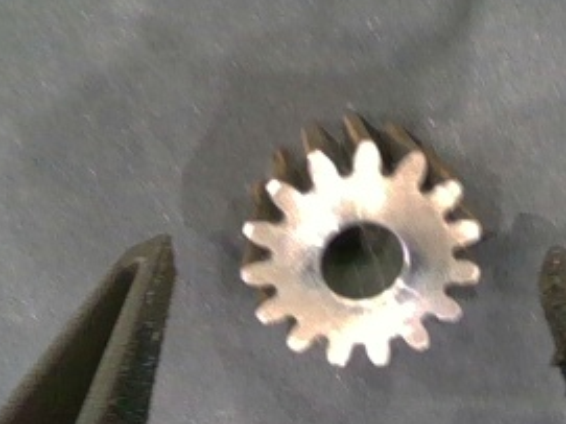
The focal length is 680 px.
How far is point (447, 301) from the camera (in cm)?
12.2
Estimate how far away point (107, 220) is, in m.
0.140
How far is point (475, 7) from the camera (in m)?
0.127
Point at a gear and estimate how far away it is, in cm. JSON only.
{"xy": [364, 287], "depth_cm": 12.4}
